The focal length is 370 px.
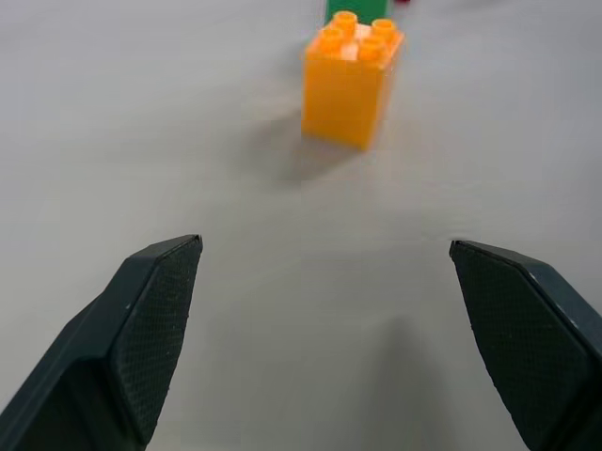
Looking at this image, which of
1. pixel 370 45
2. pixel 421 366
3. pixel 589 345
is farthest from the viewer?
pixel 370 45

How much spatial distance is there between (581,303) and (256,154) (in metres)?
0.13

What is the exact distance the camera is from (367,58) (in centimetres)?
13.8

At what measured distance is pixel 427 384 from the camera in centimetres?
9.7

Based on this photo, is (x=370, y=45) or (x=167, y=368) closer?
(x=167, y=368)

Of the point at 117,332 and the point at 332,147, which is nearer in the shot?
the point at 117,332

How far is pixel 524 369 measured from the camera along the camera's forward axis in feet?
0.23

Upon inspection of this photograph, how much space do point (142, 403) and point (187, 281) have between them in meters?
0.03

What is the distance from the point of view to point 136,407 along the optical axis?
0.06 meters

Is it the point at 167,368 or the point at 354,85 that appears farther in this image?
the point at 354,85

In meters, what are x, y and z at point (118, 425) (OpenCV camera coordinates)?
(-0.031, 0.034, 0.063)

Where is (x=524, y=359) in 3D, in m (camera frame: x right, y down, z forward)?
(0.042, 0.025, 0.069)

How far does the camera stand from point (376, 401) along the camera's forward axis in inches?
3.75

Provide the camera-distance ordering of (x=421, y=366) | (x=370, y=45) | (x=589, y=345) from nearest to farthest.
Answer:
1. (x=589, y=345)
2. (x=421, y=366)
3. (x=370, y=45)

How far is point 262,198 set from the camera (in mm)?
144

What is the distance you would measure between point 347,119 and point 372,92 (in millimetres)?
17

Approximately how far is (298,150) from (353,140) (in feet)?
0.08

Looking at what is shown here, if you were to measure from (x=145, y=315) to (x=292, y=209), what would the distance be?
0.08 meters

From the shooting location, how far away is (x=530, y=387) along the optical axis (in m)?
0.07

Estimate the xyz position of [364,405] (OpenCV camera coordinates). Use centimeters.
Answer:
(1.6, 4.6, 9.5)

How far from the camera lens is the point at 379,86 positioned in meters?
0.14

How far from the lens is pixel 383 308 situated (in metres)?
0.11

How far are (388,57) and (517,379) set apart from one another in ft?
0.39
